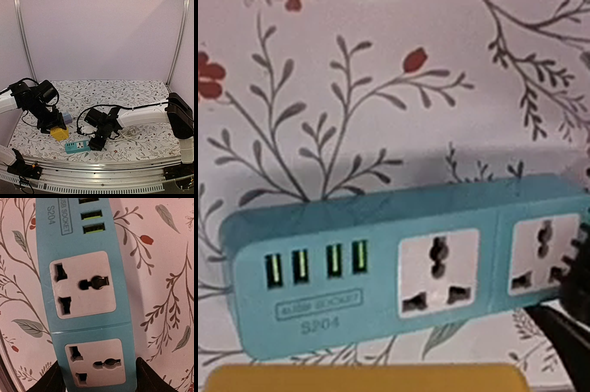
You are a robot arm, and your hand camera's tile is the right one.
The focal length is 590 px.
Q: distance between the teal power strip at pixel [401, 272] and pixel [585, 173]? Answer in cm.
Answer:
about 11.5 cm
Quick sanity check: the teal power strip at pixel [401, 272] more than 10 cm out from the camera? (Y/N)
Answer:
Y
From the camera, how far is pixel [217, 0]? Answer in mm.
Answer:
about 192 mm
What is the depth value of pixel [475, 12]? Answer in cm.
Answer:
about 23.0 cm
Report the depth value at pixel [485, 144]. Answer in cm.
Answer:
about 25.0 cm
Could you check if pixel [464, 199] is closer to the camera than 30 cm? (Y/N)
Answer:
Y
